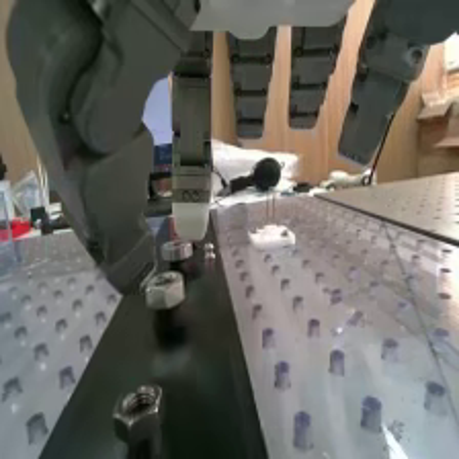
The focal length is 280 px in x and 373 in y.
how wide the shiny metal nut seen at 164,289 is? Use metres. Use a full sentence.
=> A grasp on the shiny metal nut seen at 164,289 requires a jaw opening of about 0.018 m.
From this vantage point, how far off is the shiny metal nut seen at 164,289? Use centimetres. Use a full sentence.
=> Measured from the camera, the shiny metal nut seen at 164,289 is 13.8 cm away.
